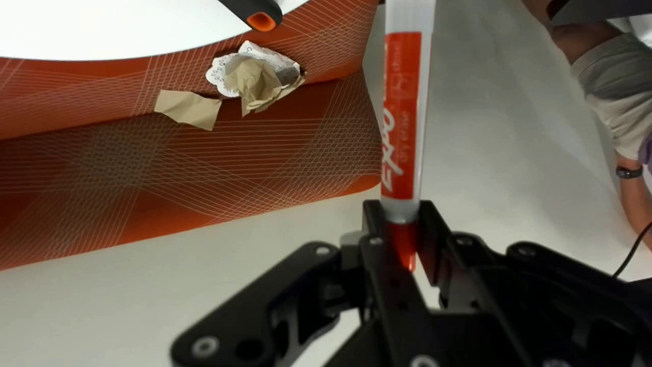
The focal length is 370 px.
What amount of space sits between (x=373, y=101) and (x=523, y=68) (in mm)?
570

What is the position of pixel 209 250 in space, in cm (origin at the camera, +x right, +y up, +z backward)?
(-38.6, -20.9, -120.3)

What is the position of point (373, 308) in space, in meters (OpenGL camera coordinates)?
(0.011, -0.031, -0.092)

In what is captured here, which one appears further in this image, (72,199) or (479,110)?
(479,110)

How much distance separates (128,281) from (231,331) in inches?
50.03

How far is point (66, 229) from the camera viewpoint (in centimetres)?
104.8

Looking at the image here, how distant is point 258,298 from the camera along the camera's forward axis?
0.10 m

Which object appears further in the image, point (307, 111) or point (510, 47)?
point (510, 47)

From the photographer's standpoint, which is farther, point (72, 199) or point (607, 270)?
point (607, 270)

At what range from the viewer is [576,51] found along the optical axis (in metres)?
1.17

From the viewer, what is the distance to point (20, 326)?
3.698ft

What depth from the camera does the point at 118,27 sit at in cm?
38.7

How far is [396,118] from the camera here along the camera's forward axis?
148 mm

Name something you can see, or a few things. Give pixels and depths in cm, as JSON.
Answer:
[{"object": "marker", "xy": [405, 118], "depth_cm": 14.6}, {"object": "red sofa", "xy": [203, 163], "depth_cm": 110.2}]

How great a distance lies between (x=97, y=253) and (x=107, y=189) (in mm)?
253

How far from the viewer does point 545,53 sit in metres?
1.38

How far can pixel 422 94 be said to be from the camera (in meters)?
0.14

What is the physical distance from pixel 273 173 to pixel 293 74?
293 millimetres
